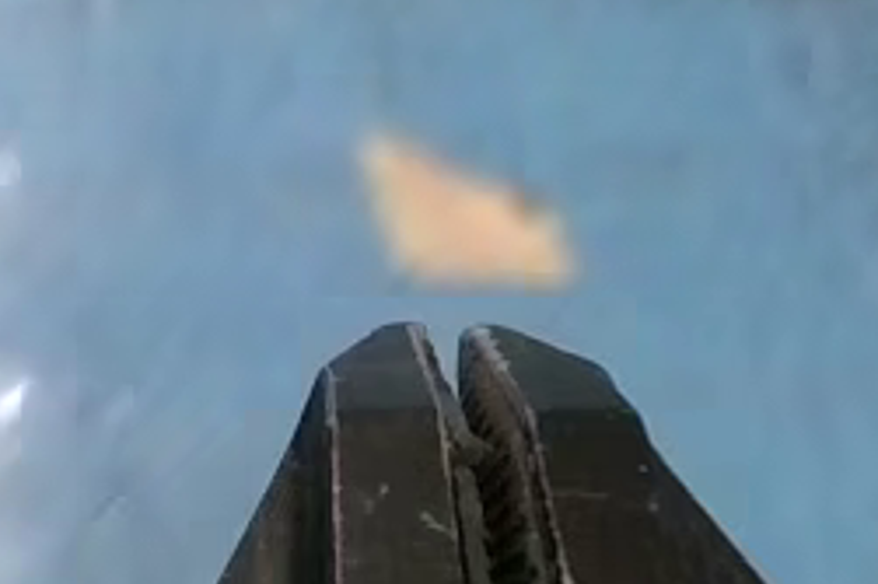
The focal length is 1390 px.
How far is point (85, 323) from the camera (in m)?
0.166
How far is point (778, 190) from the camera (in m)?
0.192
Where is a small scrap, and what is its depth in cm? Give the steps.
Pixel: (463, 218)
Endpoints: (361, 184), (571, 281)
Span in pixels = √((571 − 361)² + (281 − 184)²) = 231 px
True span ≈ 3.0 cm
Distance = focal length × true span / span in pixels = 1390 × 3.0 / 231 = 18.1 cm
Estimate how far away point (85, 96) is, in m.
0.191
